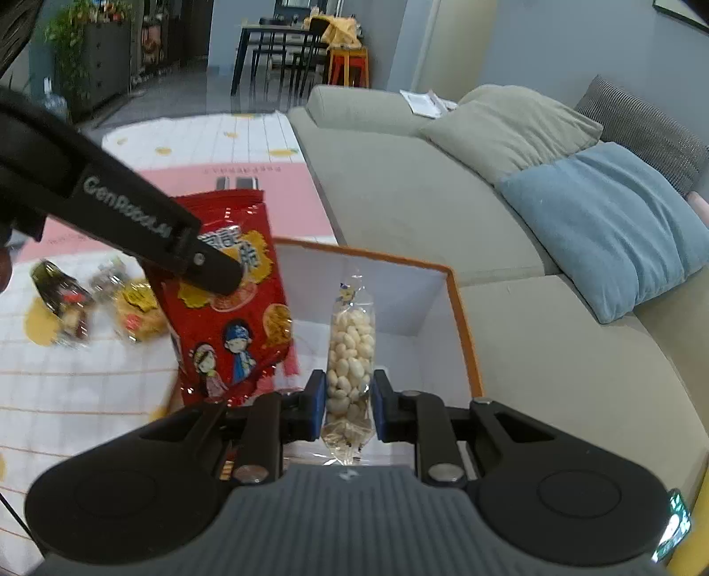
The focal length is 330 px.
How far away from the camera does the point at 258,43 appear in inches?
101.44

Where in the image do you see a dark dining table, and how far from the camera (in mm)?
[241,59], 2490 mm

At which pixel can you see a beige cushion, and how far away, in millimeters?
[509, 129], 761 millimeters

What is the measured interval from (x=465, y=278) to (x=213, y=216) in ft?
1.413

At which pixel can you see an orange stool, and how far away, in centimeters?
(348, 66), 217.8 centimeters

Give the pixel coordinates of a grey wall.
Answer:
(553, 40)

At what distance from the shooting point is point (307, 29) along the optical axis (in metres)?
2.289

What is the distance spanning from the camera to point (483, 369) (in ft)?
1.216

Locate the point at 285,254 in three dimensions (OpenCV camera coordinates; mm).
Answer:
(-62, -43, 308)

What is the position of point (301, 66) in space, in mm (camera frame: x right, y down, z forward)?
(-529, -2551, 2955)

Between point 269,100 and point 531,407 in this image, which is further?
point 269,100

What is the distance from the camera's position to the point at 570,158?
2.119 ft

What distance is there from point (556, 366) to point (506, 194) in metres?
0.467

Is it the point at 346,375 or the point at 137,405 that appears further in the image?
the point at 137,405

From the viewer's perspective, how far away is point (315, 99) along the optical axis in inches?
40.15

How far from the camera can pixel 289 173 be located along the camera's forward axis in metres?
0.642

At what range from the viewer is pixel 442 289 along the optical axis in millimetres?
324

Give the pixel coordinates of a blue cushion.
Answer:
(607, 226)

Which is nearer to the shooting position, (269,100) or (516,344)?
(516,344)

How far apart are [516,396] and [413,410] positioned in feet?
1.045

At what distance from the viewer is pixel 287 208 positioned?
0.543 metres

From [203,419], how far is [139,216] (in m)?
0.052

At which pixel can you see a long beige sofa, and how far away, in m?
[399,186], 0.668 m
